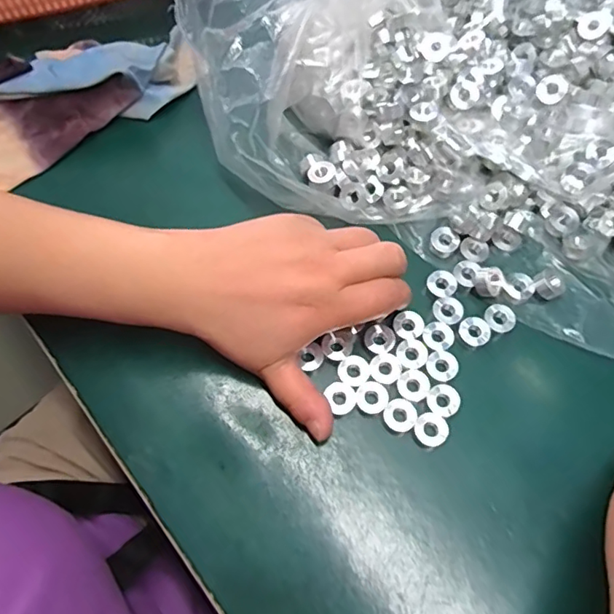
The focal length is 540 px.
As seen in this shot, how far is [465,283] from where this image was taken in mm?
331

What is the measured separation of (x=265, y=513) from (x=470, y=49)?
0.336 m

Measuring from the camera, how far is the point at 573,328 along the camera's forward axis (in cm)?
32.4

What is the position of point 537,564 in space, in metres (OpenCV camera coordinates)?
(0.115, 0.128, 0.270)

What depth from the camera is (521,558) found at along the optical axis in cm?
27.2

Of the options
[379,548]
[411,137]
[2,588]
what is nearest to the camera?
[2,588]

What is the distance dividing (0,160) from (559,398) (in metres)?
0.388

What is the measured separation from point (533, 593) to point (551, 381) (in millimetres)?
112

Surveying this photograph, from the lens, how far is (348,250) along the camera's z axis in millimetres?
288

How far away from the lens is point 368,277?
0.286 meters

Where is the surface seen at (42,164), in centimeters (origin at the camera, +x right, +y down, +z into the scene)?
(-18.3, -9.9, 37.3)

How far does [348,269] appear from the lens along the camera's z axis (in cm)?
28.5

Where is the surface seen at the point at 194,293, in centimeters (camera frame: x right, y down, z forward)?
(-5.7, -0.7, 27.3)

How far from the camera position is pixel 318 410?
0.290 m

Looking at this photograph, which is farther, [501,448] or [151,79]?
[151,79]

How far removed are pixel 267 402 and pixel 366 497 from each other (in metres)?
0.074

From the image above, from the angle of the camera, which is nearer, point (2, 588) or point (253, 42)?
point (2, 588)

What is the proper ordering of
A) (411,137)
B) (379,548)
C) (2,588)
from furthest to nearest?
(411,137)
(379,548)
(2,588)

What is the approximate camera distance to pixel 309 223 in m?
0.294

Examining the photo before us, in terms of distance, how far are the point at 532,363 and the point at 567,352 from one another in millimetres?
22

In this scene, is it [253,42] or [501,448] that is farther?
[253,42]

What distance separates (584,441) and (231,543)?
0.195m

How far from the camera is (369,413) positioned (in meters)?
0.299
